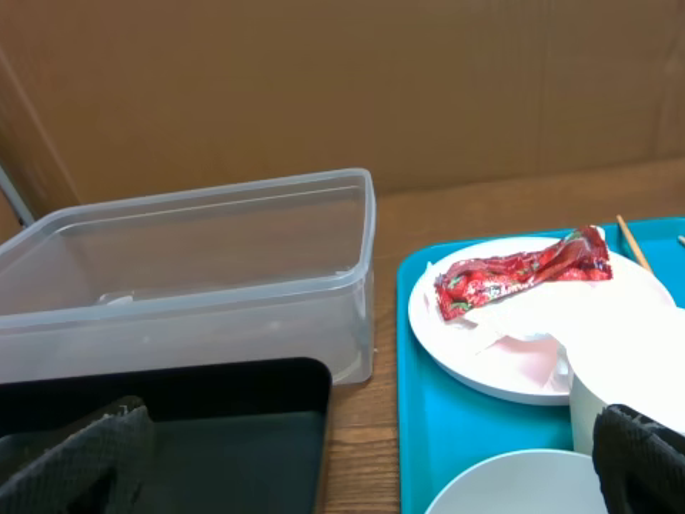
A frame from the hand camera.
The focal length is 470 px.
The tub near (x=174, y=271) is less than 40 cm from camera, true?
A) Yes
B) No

B) No

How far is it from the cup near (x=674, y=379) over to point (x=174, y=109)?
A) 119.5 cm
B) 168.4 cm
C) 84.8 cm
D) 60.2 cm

D) 60.2 cm

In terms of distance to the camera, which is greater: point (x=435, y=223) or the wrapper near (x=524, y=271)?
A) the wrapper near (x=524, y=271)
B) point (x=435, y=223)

B) point (x=435, y=223)

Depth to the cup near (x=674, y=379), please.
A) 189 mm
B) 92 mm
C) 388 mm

A) 189 mm

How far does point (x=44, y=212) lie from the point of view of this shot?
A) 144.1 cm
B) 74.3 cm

B) 74.3 cm

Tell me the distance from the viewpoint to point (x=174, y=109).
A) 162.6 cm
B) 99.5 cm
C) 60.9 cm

C) 60.9 cm

